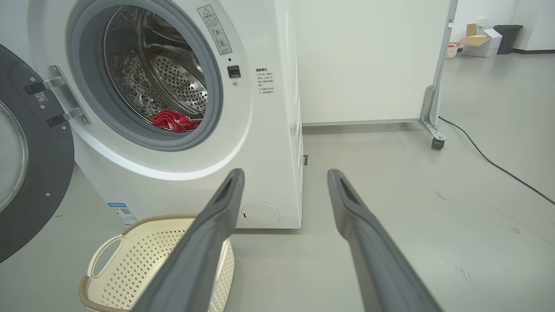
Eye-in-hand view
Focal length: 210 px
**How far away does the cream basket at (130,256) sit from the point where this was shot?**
~49.0 centimetres

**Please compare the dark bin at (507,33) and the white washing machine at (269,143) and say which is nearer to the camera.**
the white washing machine

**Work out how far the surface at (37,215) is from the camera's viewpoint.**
~38.4 centimetres

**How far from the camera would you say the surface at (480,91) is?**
~126.9 centimetres

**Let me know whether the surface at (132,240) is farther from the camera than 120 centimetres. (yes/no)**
no

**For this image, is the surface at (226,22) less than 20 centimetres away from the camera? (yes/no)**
no

